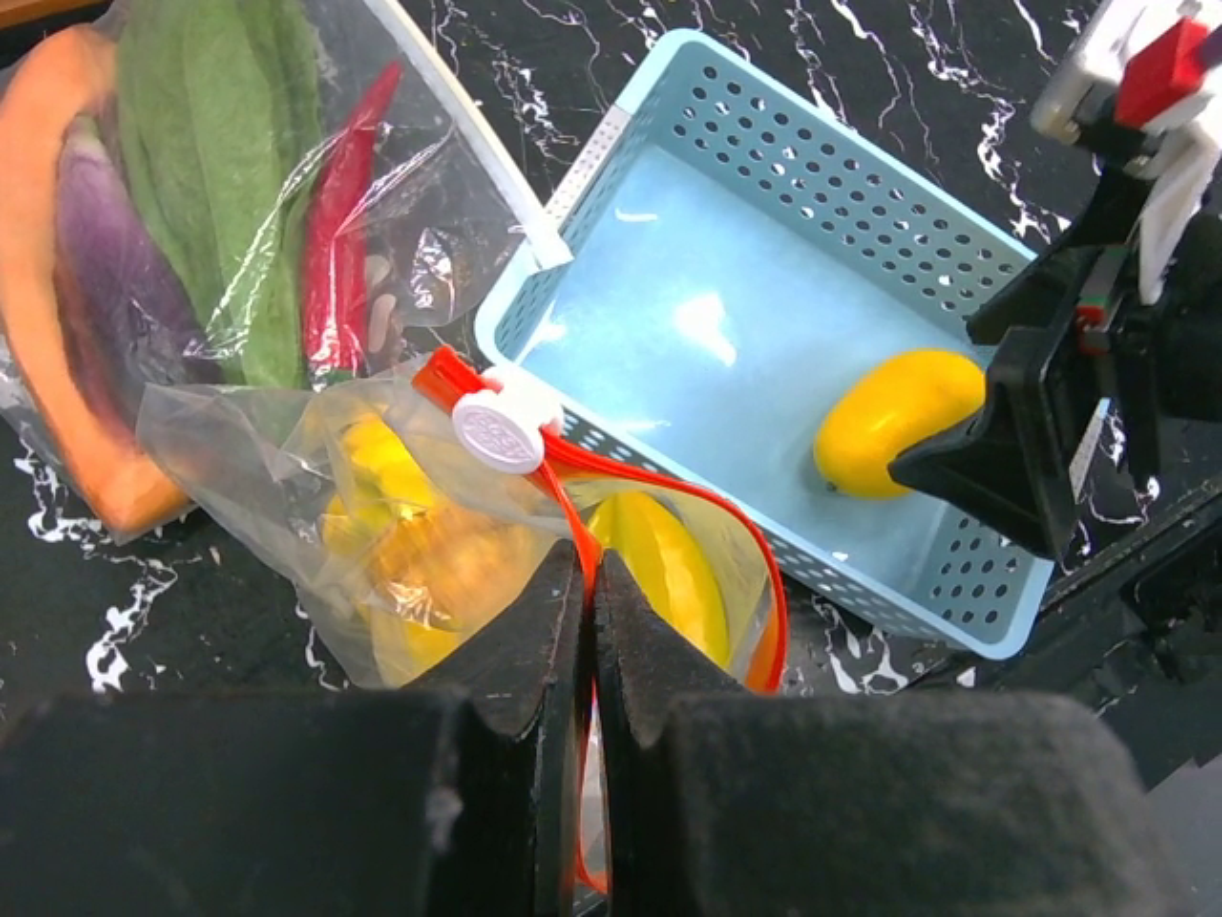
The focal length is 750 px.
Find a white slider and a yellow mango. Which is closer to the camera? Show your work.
White slider: pixel (499, 425), depth ≈ 11.4 cm
Yellow mango: pixel (913, 396), depth ≈ 40.5 cm
Depths: 11.4 < 40.5
Closer: white slider
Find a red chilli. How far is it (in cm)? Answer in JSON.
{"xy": [333, 316], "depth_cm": 34.6}
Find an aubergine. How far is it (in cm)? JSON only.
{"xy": [128, 319], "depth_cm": 31.2}
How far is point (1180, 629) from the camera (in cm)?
45.9
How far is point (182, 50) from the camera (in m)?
0.341
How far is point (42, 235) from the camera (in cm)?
33.1
